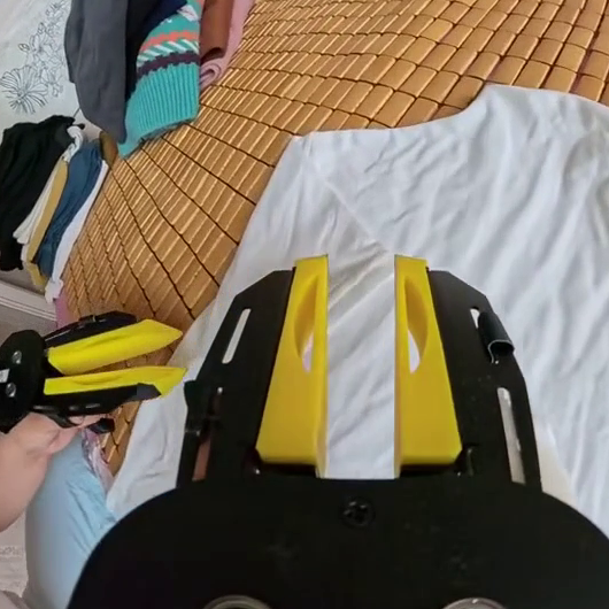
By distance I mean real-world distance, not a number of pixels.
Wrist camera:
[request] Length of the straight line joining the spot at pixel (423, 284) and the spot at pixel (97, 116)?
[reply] 619 mm
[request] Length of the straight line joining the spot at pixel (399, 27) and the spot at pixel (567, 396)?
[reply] 364 mm
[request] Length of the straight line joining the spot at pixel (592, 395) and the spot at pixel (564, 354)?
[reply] 27 mm
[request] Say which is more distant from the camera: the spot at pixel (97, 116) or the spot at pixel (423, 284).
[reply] the spot at pixel (97, 116)
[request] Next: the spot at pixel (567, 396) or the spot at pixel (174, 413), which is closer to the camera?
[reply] the spot at pixel (567, 396)
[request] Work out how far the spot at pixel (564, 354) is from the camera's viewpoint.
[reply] 131 mm
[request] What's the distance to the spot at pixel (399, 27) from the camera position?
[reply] 247 mm
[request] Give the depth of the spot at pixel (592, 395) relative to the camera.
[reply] 118 mm
